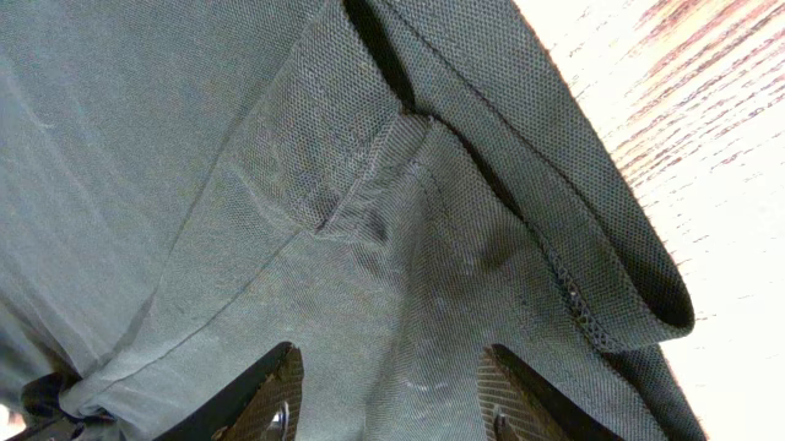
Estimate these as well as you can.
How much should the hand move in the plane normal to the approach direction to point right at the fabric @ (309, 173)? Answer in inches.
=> 1.0 left, 1.3 up
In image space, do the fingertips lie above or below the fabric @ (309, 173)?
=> below
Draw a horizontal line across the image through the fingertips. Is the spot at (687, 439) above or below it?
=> below
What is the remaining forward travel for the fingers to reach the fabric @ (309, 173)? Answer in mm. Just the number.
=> 49
